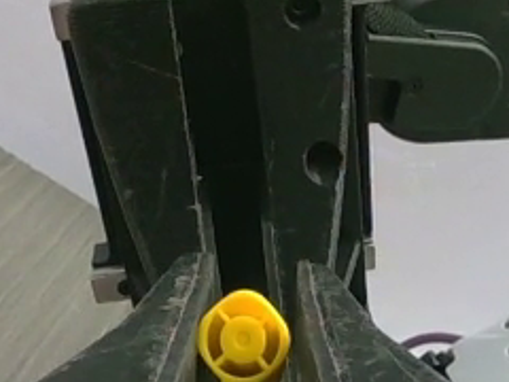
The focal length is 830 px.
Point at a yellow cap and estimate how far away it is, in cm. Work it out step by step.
Pixel: (242, 336)
Edge pixels: (211, 367), (288, 326)
Apparent size = sqrt((288 - 211)**2 + (367 - 326)**2) = 87 px
Actual size ~ 1.2 cm
Distance = focal length * actual size / apparent size = 830 * 1.2 / 87 = 11.4 cm
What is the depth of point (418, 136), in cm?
28.4
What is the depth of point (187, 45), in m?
0.187
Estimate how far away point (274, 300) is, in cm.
17.6
